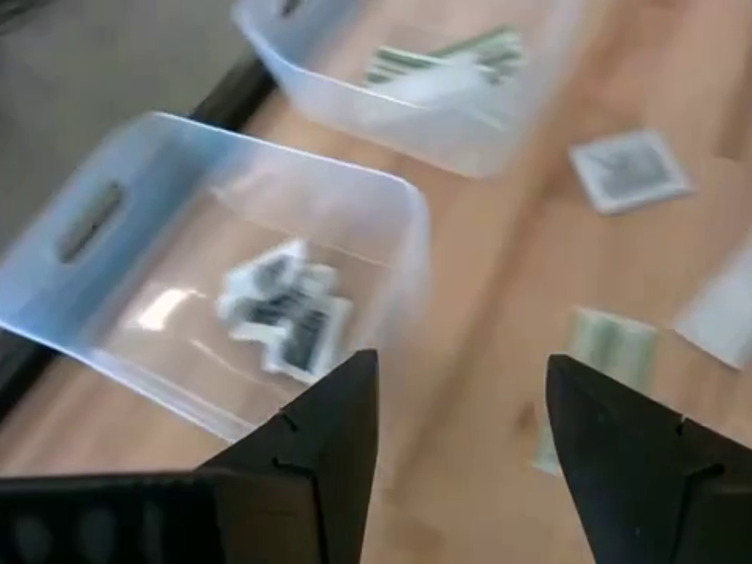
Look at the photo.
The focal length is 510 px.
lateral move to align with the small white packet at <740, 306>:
Right: 15.6 centimetres
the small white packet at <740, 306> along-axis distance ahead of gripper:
14.9 centimetres
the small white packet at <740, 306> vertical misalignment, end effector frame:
Down: 4.5 centimetres
